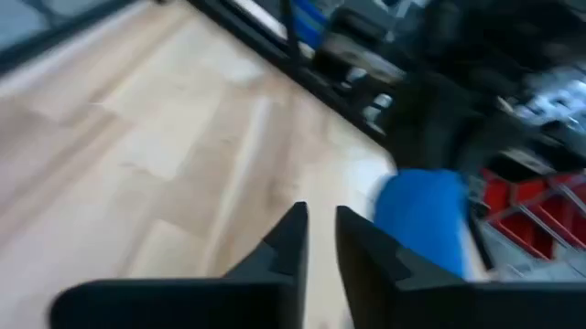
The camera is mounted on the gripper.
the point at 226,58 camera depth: 16 inches
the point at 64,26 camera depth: 11 inches
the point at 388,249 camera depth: 3 inches
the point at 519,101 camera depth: 6 inches
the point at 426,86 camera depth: 6 inches
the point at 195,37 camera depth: 16 inches
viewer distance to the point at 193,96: 13 inches
